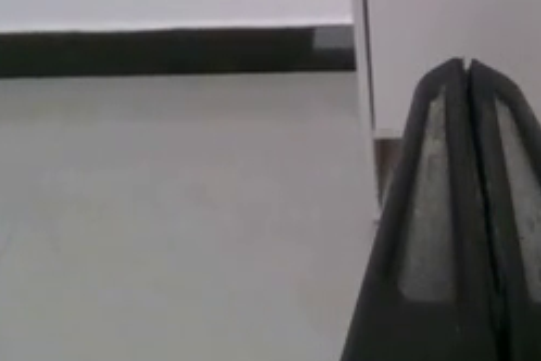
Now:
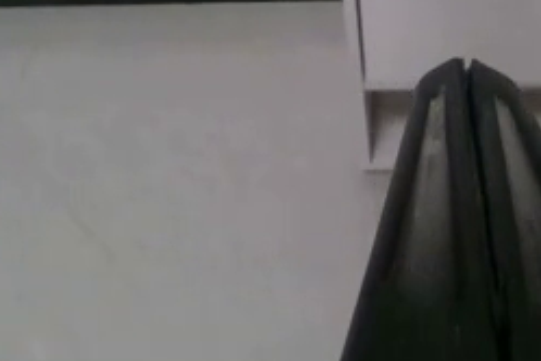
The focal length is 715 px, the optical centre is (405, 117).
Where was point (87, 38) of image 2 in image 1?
[118, 104]
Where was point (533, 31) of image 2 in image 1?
[524, 81]
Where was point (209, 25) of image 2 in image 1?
[230, 93]
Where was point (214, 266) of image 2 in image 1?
[229, 308]
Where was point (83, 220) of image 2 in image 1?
[108, 267]
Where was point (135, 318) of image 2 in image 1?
[154, 356]
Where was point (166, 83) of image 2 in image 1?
[189, 144]
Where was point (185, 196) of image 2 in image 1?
[204, 245]
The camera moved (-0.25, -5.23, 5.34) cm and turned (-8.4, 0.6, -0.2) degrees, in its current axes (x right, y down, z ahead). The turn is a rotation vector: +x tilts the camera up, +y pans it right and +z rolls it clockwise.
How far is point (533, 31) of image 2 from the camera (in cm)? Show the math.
In image 1: (524, 81)
Lens distortion: small
Without the rotation = (524, 81) rotated by (8.4, -0.6, 0.2) degrees = (519, -25)
Shift in y = -25 - 31 = -56 px
Pixels from centre = -25 - 117 = -142 px
Depth = (focal length * move down - pixels from centre * move ahead) / shift = (715 * (-5.23) - (-142) * 5.34) / (-56) = (-3739.45 - (-758.28)) / (-56) = -2981.17 / (-56) = 53.2 cm
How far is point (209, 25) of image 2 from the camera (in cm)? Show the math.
In image 1: (230, 93)
Lens distortion: small
Without the rotation = (230, 93) rotated by (8.4, -0.6, 0.2) degrees = (219, -14)
Shift in y = -14 - 25 = -39 px
Pixels from centre = -14 - 117 = -131 px
Depth = (focal length * move down - pixels from centre * move ahead) / shift = (715 * (-5.23) - (-131) * 5.34) / (-39) = (-3739.45 - (-699.54)) / (-39) = -3039.91 / (-39) = 77.9 cm
